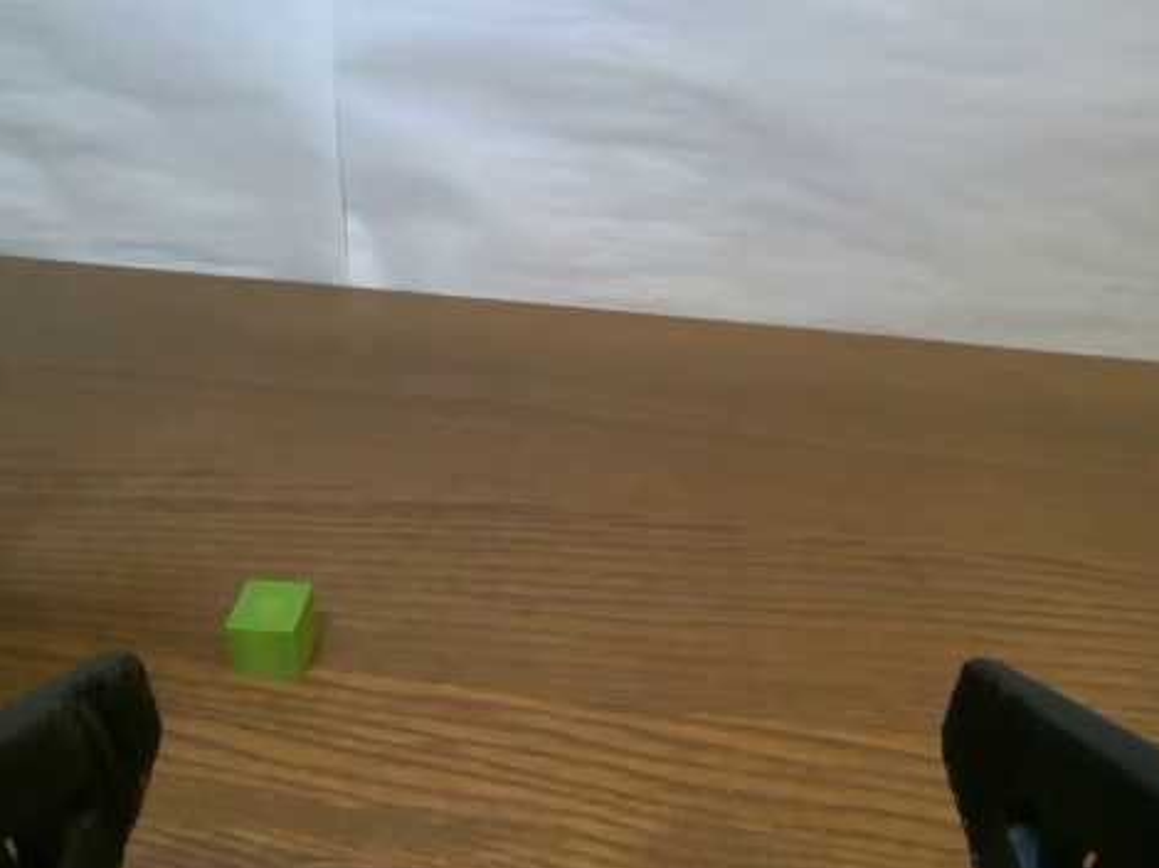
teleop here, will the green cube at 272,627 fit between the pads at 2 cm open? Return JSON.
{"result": false}
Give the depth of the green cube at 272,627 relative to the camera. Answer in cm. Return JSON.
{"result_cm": 30.7}
